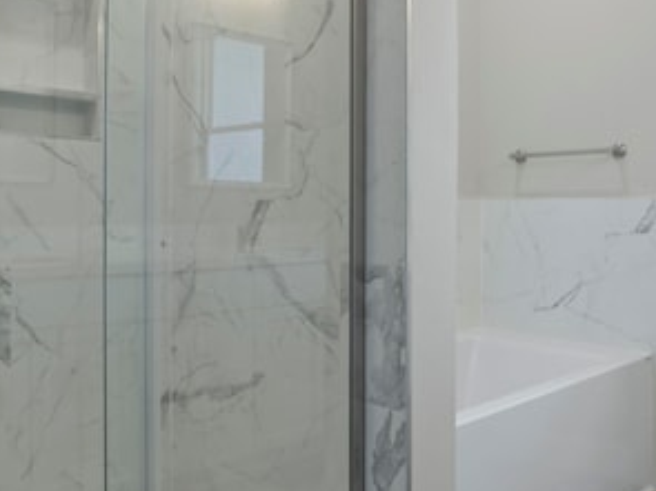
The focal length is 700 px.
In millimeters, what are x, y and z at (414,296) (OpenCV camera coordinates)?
(180, 104, 1455)

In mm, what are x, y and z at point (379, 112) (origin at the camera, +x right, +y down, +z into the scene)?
(108, -282, 1457)

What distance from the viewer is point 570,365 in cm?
264

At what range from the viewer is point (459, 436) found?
5.76 feet

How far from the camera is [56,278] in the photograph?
1.64 meters

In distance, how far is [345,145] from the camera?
1469 millimetres

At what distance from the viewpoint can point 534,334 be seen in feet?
9.74

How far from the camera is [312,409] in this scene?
1.52 meters

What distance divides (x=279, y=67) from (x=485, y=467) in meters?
1.15

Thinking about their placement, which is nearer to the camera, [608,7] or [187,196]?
[187,196]

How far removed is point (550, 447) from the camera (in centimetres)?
209

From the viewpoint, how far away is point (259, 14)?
150 cm

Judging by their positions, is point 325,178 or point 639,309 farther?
point 639,309

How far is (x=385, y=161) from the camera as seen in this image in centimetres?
145

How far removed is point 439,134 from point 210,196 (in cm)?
51

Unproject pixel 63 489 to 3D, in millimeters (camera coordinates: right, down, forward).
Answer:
(-625, 575, 1696)

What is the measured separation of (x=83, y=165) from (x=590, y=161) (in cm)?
200

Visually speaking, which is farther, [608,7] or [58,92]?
[608,7]

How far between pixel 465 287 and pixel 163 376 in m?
1.90

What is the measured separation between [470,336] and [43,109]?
6.61 ft

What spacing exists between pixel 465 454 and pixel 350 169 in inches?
31.6
